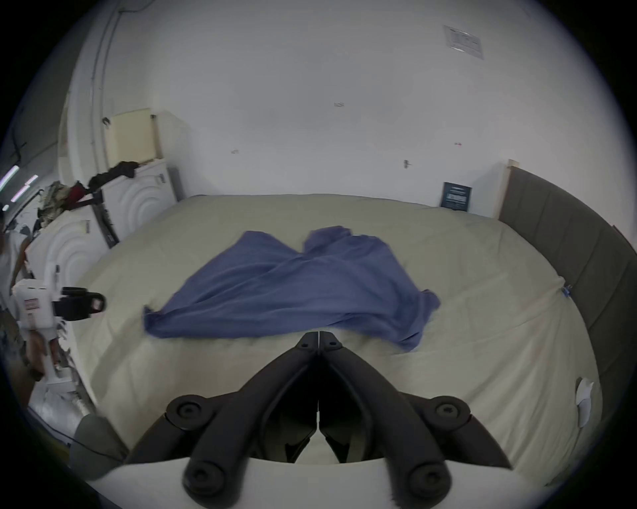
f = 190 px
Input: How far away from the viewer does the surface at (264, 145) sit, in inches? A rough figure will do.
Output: 36 in
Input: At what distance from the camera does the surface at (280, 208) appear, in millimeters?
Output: 791 mm
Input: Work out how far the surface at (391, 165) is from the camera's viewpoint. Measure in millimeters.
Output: 840 mm
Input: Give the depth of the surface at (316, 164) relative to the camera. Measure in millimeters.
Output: 926 mm
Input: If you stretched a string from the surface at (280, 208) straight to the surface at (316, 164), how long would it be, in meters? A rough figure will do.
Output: 0.35 m
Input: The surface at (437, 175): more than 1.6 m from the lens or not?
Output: no
